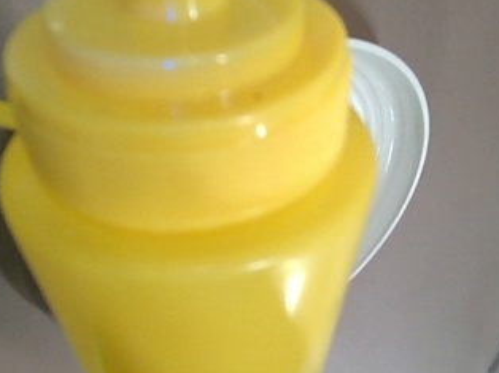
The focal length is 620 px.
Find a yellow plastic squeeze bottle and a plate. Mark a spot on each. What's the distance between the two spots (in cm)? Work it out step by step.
Yellow plastic squeeze bottle: pixel (186, 181), depth ≈ 8.4 cm
Plate: pixel (386, 94), depth ≈ 29.6 cm
Gap across the image ≈ 9.2 cm
Depth gap = 29.6 - 8.4 = 21.2 cm
Total distance = sqrt(gap across the image^2 + depth gap^2) = sqrt(9.2^2 + 21.2^2) = 23.1 cm
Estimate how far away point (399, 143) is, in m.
0.326
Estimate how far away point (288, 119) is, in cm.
8.7
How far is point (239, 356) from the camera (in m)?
0.092
